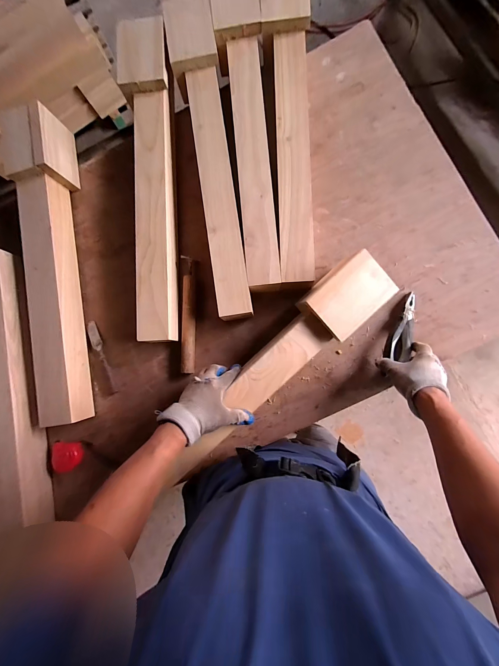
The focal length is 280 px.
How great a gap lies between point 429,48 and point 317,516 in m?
2.532

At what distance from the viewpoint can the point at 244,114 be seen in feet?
2.076

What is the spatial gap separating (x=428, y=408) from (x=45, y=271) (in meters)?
0.834

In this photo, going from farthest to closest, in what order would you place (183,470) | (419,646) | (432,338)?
1. (432,338)
2. (183,470)
3. (419,646)

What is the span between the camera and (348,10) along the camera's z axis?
171.9 cm

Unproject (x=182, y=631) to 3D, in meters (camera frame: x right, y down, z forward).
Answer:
(-0.043, 0.190, 0.178)

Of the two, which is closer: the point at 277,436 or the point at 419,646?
the point at 419,646

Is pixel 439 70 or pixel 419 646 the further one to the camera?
pixel 439 70

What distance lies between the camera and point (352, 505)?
0.309 m

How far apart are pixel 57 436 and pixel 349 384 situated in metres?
0.708

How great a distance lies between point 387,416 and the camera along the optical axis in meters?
1.427

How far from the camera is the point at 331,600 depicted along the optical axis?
0.645 feet

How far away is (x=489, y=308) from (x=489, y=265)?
9.8 cm

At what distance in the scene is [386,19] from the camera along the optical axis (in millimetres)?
1695

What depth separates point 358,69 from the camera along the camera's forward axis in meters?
0.695

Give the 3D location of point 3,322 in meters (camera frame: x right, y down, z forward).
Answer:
(-0.564, -0.024, 0.639)

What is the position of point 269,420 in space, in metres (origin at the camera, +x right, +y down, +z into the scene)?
(0.046, 0.197, 0.628)

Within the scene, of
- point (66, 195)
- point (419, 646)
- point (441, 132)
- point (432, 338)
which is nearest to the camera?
point (419, 646)

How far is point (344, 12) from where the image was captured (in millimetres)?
1722

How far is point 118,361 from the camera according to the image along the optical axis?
680mm

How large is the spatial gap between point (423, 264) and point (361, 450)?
40.02 inches

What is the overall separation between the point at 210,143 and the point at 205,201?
137mm
